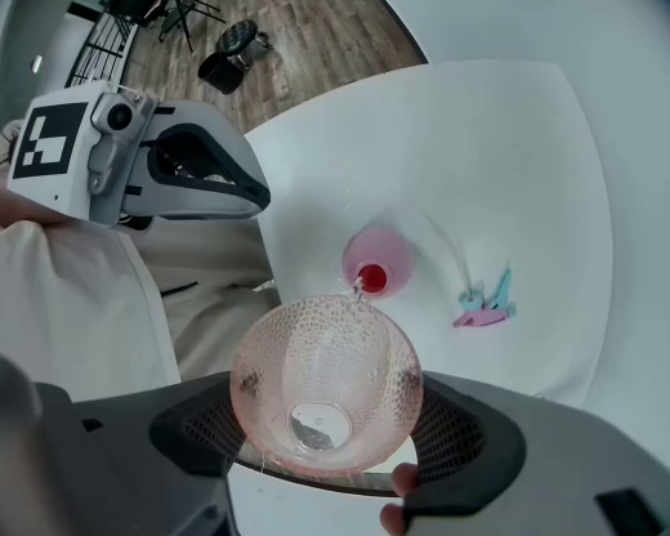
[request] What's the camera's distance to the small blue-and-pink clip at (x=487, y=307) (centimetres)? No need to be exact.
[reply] 23 centimetres.
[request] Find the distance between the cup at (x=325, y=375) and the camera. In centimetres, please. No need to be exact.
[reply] About 8 centimetres from the camera.
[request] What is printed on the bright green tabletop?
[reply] The tabletop is white, not green.
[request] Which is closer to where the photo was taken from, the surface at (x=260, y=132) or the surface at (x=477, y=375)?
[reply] The surface at (x=477, y=375), I think.
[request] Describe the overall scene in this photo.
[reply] A gripper holds a translucent, textured cup above a white table, where a small container and a few colourful clip-like pieces rest. A second gripper device with a black-and-white marker is at the left, next to someone in light clothing. Wood-look flooring with a stool and a dark bin is visible in the background.
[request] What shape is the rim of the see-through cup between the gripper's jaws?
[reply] The rim is round.
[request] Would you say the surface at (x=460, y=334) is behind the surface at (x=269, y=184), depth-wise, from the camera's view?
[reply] no
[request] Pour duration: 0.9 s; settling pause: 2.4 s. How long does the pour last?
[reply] The pour lasts 0.9 s.
